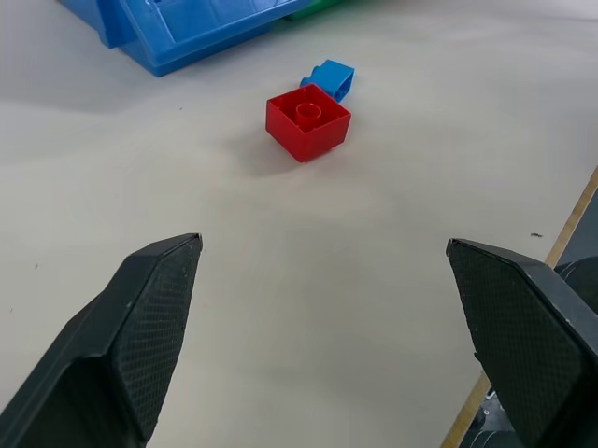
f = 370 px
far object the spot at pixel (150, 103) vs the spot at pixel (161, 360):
The spot at pixel (150, 103).
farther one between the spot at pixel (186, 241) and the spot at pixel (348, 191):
The spot at pixel (348, 191).
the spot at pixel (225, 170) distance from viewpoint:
18.4 cm.
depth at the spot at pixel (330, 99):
19.3 cm.
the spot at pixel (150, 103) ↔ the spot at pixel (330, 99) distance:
10.4 cm.
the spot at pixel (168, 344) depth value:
7.7 cm.
